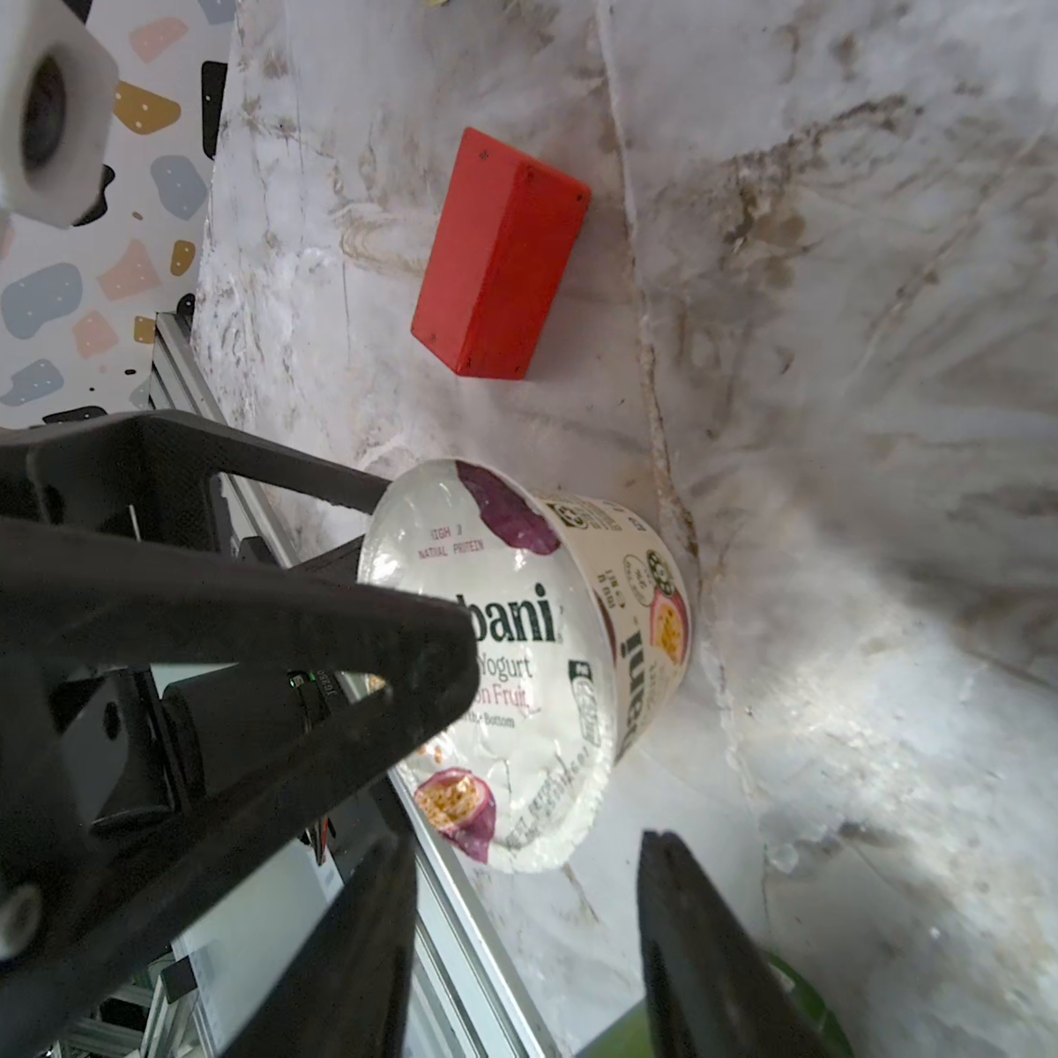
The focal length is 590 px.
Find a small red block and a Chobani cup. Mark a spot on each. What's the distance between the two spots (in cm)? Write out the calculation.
Small red block: pixel (515, 211), depth ≈ 15.9 cm
Chobani cup: pixel (555, 563), depth ≈ 12.3 cm
Offset across the image ≈ 8.7 cm
Depth offset = 15.9 - 12.3 = 3.6 cm
Total distance = √(offset across the image² + depth offset²) = √(8.7² + 3.6²) = 9.4 cm
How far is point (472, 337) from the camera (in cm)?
17.5
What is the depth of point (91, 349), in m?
0.449
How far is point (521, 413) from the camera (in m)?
0.204
